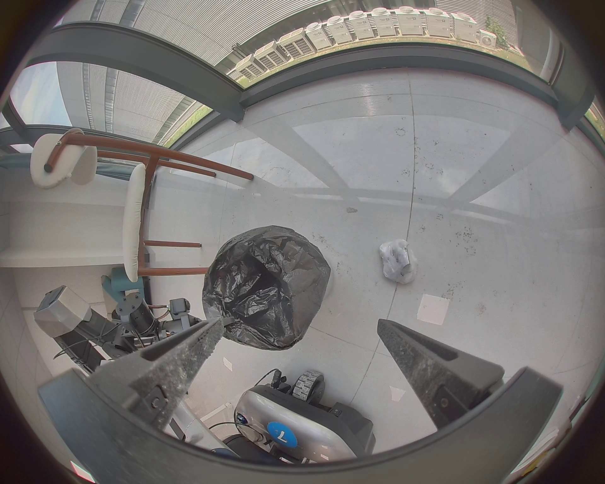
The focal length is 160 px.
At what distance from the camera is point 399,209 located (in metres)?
0.381

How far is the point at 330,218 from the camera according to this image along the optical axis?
19.01 inches

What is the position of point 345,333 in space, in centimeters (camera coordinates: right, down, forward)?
(13.6, 27.8, 45.4)

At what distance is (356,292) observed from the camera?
1.446ft

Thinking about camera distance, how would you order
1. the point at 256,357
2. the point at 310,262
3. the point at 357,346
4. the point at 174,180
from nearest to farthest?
the point at 310,262
the point at 357,346
the point at 256,357
the point at 174,180

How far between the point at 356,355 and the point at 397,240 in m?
0.372

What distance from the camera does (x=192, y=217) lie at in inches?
39.15

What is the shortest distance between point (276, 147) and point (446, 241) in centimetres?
65.3

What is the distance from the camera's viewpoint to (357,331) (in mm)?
436

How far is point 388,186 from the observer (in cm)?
39.3

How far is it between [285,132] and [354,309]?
2.242 feet

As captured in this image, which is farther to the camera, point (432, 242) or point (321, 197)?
point (321, 197)

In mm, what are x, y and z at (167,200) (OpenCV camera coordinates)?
(-1404, -442, 1381)

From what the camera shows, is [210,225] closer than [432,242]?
No

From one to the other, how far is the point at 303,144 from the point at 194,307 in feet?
4.026

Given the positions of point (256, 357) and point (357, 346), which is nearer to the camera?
point (357, 346)

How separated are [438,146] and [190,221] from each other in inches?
52.97

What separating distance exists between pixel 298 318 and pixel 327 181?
15.75 inches

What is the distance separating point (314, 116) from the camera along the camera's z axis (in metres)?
0.505

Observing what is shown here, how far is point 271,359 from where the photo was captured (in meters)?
0.618

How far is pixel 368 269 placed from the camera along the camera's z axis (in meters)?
0.424

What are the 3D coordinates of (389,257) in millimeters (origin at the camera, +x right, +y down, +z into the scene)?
(205, 35, 354)

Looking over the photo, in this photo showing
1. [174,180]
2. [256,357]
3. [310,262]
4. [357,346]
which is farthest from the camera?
[174,180]
